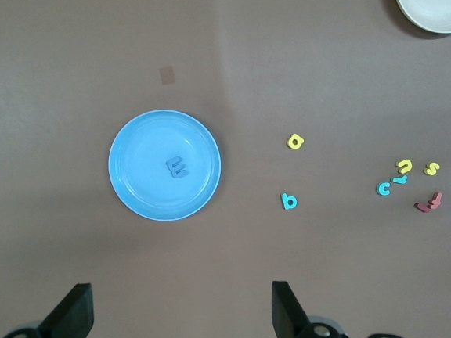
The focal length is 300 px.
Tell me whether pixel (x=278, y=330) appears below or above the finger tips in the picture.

below

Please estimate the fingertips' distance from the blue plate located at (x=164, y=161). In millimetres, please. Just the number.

402

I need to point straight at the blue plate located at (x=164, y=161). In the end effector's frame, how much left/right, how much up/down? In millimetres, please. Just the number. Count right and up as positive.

(-60, 49)

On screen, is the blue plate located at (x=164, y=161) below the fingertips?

no

